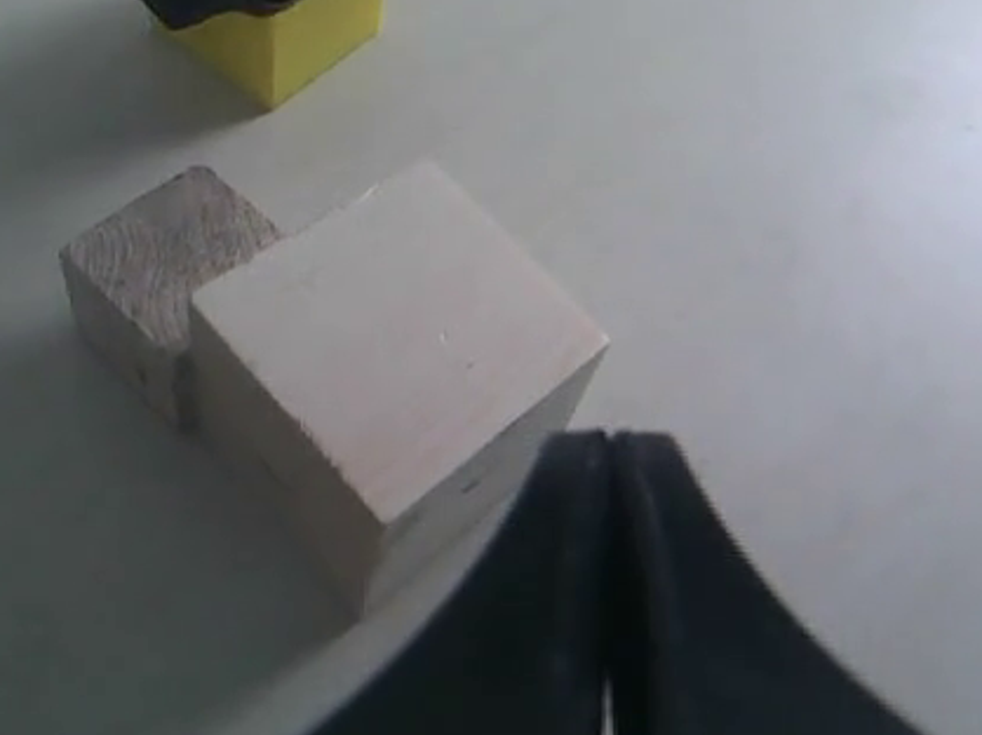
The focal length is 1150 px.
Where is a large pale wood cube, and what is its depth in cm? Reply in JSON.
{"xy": [391, 358], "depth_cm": 29.8}
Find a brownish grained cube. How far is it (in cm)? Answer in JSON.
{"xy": [135, 268], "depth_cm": 32.5}
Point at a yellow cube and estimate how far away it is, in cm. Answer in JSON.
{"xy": [276, 52], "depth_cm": 40.1}
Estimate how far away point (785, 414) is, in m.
0.407
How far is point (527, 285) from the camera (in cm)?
32.3
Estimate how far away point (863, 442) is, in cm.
40.8
